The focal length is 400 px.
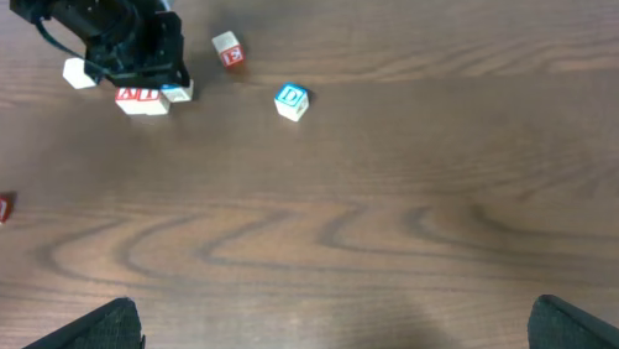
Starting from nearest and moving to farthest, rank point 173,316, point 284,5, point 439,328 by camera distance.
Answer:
point 439,328 < point 173,316 < point 284,5

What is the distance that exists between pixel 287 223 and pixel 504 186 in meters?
0.25

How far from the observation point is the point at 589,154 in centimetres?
44.7

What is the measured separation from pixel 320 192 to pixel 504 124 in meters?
0.24

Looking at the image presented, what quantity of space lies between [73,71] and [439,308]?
0.56 m

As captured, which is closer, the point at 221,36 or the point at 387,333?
the point at 387,333

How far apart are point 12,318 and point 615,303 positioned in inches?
24.93

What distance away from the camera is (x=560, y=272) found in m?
0.40

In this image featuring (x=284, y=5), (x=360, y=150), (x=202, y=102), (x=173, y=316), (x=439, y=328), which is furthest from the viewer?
(x=284, y=5)

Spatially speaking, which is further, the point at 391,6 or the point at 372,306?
the point at 391,6

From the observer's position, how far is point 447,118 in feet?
1.61

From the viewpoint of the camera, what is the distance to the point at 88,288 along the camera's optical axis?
454mm

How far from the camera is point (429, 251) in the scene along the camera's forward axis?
42.2 cm

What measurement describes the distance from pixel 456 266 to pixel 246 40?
419 millimetres

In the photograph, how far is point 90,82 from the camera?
0.58 m

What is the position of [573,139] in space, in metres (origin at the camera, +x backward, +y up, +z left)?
(-0.457, 0.042, -0.313)

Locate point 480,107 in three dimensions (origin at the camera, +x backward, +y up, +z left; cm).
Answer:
(-49.1, 8.4, -21.4)

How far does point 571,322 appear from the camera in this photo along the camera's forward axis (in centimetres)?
7.5

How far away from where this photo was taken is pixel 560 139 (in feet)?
1.51

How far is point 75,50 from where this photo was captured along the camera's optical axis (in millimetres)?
601

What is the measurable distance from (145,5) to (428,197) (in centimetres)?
36.7

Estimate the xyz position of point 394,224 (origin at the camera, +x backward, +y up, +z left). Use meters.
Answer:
(-0.440, -0.056, -0.095)

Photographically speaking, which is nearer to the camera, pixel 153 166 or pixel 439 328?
pixel 439 328
